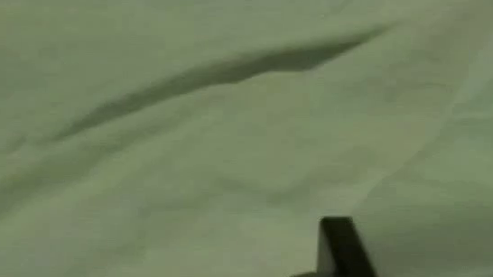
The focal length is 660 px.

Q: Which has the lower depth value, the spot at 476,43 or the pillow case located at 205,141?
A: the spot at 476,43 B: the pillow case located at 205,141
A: A
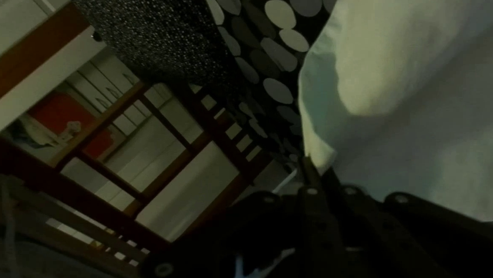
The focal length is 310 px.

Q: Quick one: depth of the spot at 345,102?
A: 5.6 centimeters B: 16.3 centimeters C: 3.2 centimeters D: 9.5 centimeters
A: B
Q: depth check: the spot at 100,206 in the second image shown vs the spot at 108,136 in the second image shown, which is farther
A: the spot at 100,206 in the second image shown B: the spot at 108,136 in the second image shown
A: B
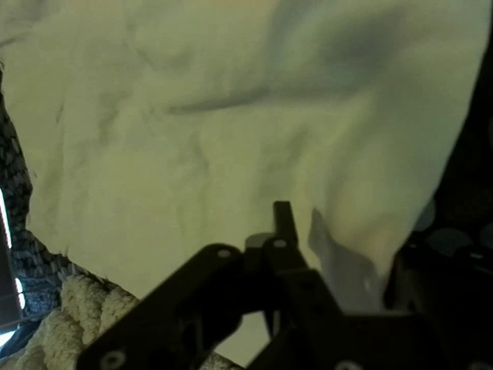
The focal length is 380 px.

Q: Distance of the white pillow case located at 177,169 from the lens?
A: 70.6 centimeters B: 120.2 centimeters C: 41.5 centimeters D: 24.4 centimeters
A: D
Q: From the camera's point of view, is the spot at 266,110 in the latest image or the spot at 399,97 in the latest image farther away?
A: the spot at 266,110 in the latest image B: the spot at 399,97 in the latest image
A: A
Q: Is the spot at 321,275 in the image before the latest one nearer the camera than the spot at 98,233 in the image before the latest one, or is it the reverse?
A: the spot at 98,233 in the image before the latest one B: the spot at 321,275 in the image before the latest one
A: B
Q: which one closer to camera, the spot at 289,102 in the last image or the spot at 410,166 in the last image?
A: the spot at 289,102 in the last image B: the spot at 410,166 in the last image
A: B
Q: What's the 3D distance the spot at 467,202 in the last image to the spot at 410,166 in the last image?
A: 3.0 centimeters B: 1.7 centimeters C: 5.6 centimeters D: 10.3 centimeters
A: A
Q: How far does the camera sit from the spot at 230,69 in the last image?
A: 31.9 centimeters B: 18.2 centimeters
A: B
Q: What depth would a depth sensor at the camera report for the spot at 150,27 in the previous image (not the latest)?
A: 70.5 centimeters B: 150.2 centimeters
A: A
